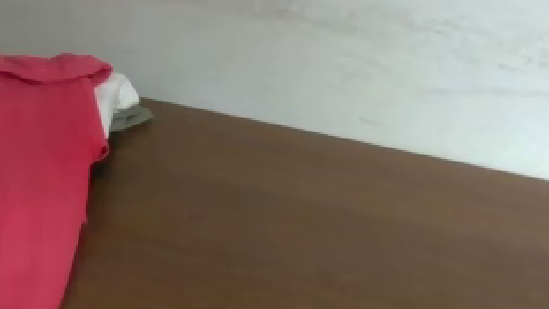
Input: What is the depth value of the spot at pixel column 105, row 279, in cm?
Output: It's about 37.0 centimetres away.
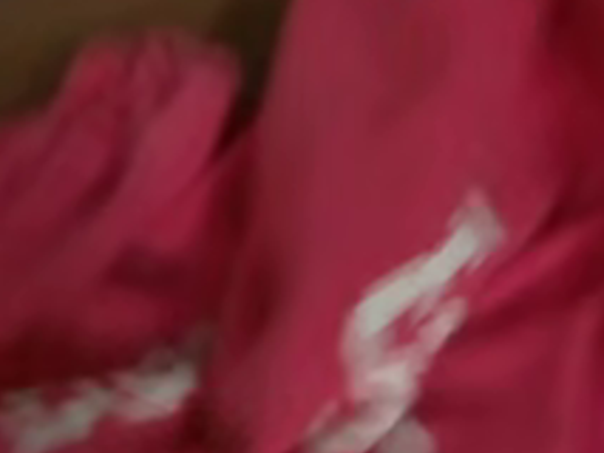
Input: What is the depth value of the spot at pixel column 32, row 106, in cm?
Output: It's about 30.6 centimetres away.
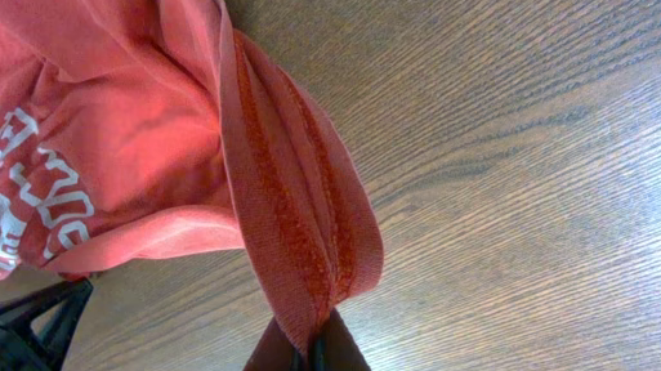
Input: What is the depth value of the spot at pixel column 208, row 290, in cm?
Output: It's about 32.8 centimetres away.
